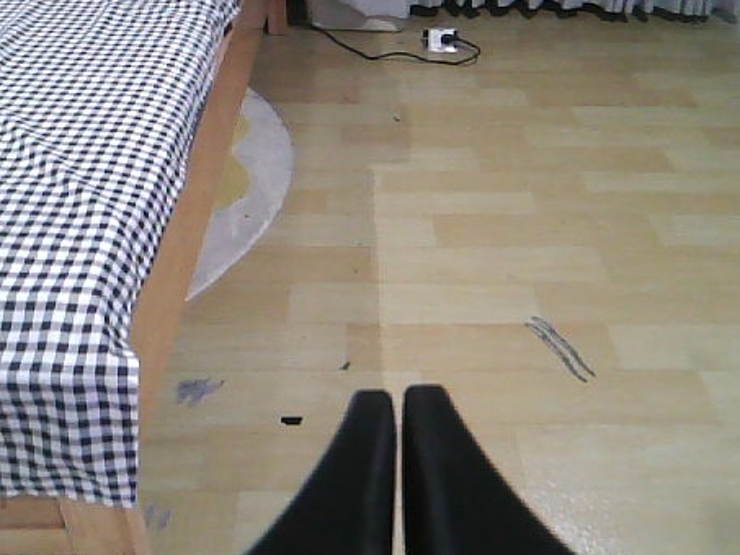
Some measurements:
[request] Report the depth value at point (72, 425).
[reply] Depth: 0.82 metres.
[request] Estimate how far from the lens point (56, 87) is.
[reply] That's 1.20 metres.
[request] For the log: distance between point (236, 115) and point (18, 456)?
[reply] About 0.99 metres apart.
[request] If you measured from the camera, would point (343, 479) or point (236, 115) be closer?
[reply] Point (343, 479) is closer.
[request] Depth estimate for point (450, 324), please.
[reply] Somewhere near 1.57 metres.
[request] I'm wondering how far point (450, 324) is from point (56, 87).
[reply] Straight line: 0.81 metres.
